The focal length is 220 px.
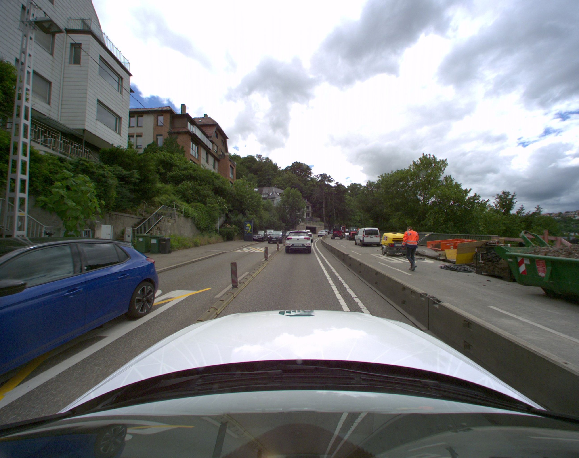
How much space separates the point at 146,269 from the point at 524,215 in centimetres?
3497

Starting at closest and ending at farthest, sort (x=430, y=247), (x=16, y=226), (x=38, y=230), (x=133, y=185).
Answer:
(x=16, y=226) → (x=38, y=230) → (x=430, y=247) → (x=133, y=185)

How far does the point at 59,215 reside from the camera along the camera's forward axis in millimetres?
10118

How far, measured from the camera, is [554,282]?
468 centimetres

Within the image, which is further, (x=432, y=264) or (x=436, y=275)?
(x=432, y=264)

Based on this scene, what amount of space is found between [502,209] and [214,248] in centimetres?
3228

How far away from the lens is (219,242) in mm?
22723

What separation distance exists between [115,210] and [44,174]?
5.01m

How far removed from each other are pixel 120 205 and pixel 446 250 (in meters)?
18.4

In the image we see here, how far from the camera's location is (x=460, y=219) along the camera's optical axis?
22461mm

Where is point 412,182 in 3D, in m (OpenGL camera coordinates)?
(13.80, 5.14, -25.22)

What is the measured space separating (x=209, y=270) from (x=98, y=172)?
8.62 m

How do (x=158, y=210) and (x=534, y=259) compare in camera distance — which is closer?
(x=534, y=259)

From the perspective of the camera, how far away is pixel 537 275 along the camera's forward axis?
16.4 feet

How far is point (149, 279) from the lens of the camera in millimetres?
4033

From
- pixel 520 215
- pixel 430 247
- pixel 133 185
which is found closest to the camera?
pixel 430 247

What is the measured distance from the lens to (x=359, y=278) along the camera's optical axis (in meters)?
6.82

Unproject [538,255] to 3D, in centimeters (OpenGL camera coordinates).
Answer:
(554, -61, -489)

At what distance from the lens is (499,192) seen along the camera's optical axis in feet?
82.0

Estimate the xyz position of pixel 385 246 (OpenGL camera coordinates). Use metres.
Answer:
(5.60, -1.14, -13.23)

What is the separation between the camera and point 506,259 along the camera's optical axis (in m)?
5.59

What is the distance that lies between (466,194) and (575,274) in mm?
17568

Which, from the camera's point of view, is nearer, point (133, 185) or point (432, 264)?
point (432, 264)
